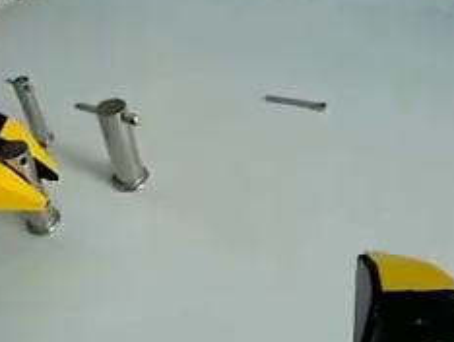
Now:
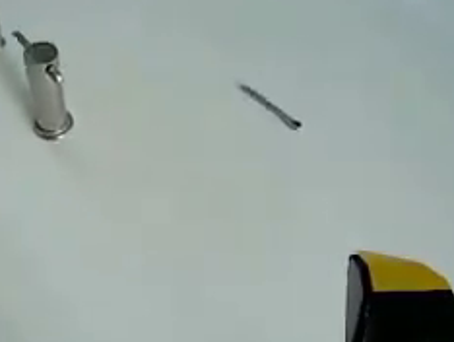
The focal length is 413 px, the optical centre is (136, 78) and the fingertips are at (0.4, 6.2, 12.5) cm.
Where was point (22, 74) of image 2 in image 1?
[91, 141]
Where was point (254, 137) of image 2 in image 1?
[295, 131]
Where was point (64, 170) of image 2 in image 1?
[159, 211]
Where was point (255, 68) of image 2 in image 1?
[270, 79]
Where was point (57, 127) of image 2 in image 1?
[136, 178]
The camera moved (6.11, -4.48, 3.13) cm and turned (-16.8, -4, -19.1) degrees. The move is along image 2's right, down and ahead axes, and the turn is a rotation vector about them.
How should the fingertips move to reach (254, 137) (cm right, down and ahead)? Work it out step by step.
In image 1: (295, 131)
Lens distortion: significant, but it mostly cancels in the depth
With the camera's turn undone = (295, 131) rotated by (16.8, 4, 19.1) degrees = (320, 66)
Parallax in y = 66 − 137 = -71 px
Pixels from centre = 66 − 78 = -12 px
Depth = (focal length × move down − pixels from centre × move ahead) / parallax = (413 × (-4.48) − (-12) × 3.13) / (-71) = (-1850.24 − (-37.56)) / (-71) = -1812.68 / (-71) = 25.5 cm
Right of the camera ≈ 7.5 cm
Down from the camera ≈ 3.8 cm
From the fingertips = (right, down, depth) − fingertips = (7.5, 3.8, 25.5) − (0.4, 6.2, 12.5) = (7.1, -2.4, 13.0) cm
Between the fingers? no
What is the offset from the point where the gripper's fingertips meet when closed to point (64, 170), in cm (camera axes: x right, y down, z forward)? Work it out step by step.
In image 1: (159, 211)
Lens distortion: small
With the camera's turn undone = (159, 211) rotated by (16.8, 4, 19.1) degrees = (163, 93)
Parallax in x = 163 − 64 = 99 px
Pixels from centre = 163 − 136 = 27 px
Depth = (focal length × move right − pixels from centre × move ahead) / parallax = (413 × 6.11 − 27 × 3.13) / 99 = (2523.43 − 84.51) / 99 = 2438.92 / 99 = 24.6 cm
Right of the camera ≈ -4.4 cm
Down from the camera ≈ 5.6 cm
From the fingertips = (right, down, depth) − fingertips = (-4.4, 5.6, 24.6) − (0.4, 6.2, 12.5) = (-4.8, -0.6, 12.1) cm
Between the fingers? no
